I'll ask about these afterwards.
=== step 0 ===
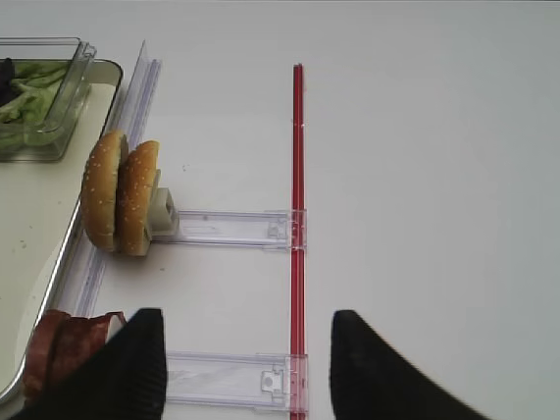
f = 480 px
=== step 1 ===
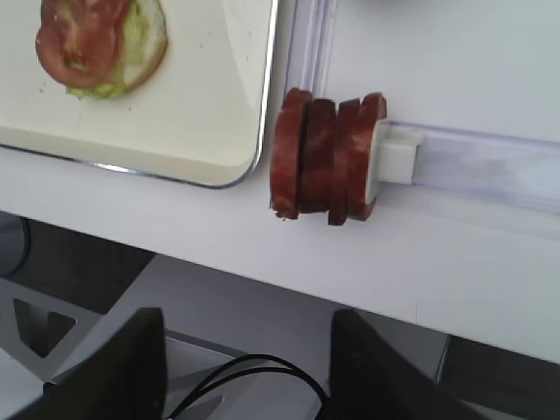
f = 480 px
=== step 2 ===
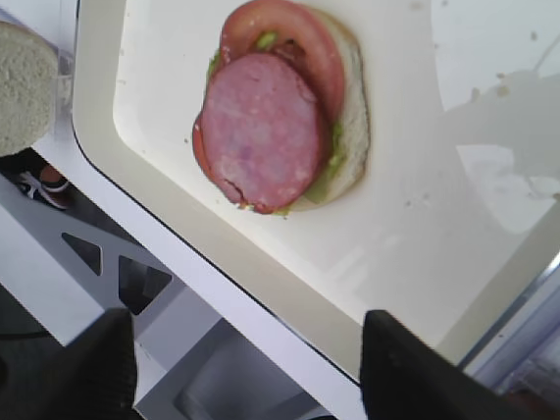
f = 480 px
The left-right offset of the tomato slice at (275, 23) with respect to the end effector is 1 centimetre right.
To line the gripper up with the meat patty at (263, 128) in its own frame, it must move 4 centimetres up.
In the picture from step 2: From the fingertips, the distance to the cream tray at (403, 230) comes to 12 centimetres.
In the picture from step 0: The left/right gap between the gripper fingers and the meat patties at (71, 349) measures 11 centimetres left.
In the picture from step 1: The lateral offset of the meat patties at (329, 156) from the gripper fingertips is 4 centimetres right.
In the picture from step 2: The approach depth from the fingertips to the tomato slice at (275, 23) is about 10 centimetres.
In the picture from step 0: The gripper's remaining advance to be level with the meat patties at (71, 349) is 14 centimetres.
